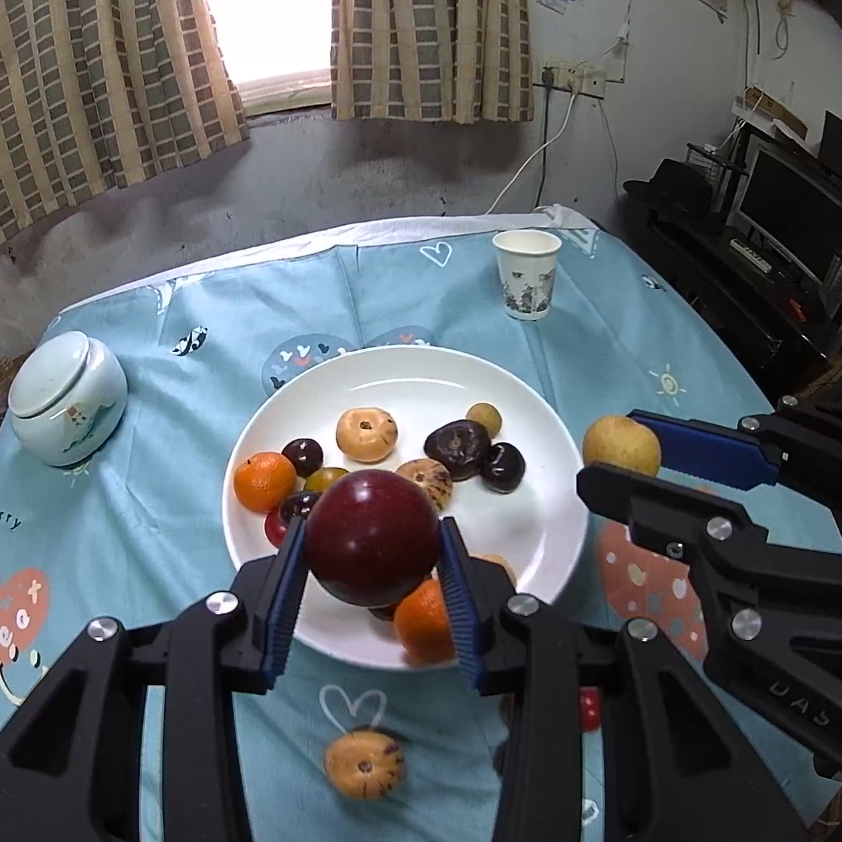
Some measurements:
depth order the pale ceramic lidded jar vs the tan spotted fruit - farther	The pale ceramic lidded jar
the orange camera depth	260mm
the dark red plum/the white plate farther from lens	The white plate
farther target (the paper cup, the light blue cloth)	The paper cup
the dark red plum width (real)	38mm
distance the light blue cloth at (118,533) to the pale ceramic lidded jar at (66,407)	122mm
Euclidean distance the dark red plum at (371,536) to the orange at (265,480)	175mm
